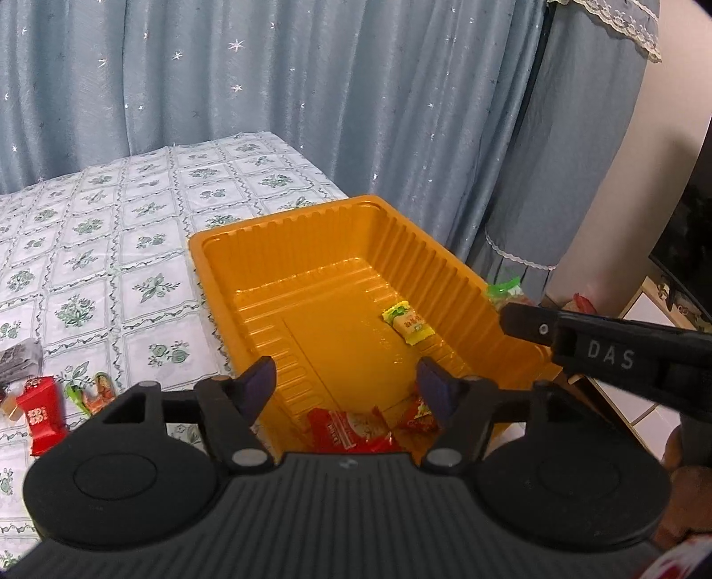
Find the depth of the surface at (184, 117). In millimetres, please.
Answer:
638 mm.
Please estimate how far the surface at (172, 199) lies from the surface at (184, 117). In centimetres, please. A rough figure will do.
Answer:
35 cm.
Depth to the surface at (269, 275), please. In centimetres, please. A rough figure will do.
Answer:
33 cm.
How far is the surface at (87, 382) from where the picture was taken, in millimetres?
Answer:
215 mm.
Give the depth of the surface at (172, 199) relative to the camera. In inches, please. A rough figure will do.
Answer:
17 in.
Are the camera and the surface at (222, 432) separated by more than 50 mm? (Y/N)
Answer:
Y.
